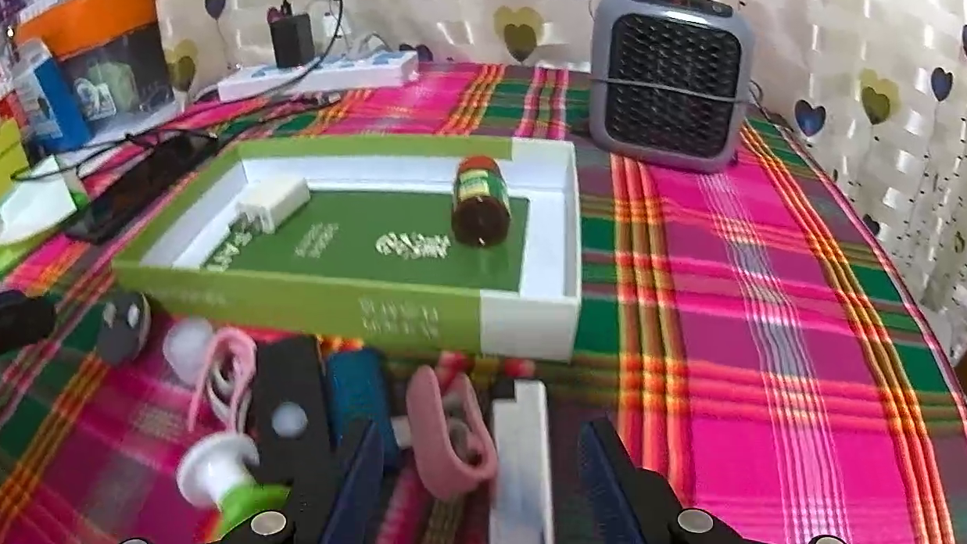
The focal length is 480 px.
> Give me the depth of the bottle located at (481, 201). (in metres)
approx. 0.24 m
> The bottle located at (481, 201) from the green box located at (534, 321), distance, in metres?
approx. 0.08 m
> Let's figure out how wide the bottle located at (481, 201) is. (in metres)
approx. 0.03 m
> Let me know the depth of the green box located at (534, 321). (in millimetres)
approx. 183 mm
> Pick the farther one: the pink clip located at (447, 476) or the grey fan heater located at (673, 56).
the grey fan heater
